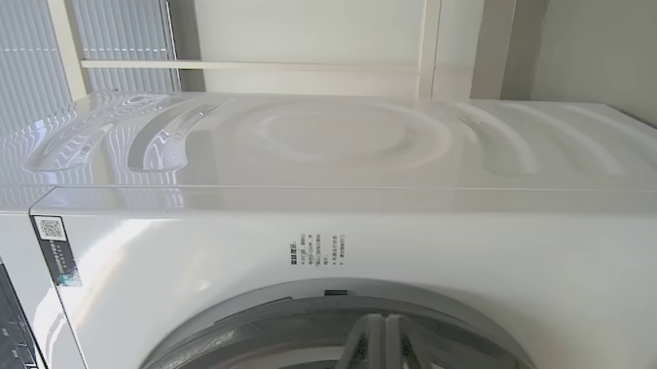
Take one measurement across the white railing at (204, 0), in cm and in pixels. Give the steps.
True span ≈ 77.4 cm
Edge pixels: (47, 0), (440, 0)
Apparent span = 440 - 47 = 393 px
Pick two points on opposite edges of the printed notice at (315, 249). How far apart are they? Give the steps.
True span ≈ 4.6 cm
Edge pixels: (289, 249), (346, 249)
Apparent span = 346 - 289 = 57 px
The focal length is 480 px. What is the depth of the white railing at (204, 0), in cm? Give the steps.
Depth = focal length * true span / apparent span = 480 * 77.4 / 393 = 94.5 cm
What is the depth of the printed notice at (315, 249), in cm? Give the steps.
Depth = focal length * true span / apparent span = 480 * 4.6 / 57 = 38.7 cm
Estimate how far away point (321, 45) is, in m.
1.07
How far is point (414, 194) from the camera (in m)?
0.42
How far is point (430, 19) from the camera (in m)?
1.02
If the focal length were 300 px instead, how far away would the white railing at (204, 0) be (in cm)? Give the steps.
Depth = focal length * true span / apparent span = 300 * 77.4 / 393 = 59.1 cm
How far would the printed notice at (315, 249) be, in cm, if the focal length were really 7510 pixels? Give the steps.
Depth = focal length * true span / apparent span = 7510 * 4.6 / 57 = 606.1 cm
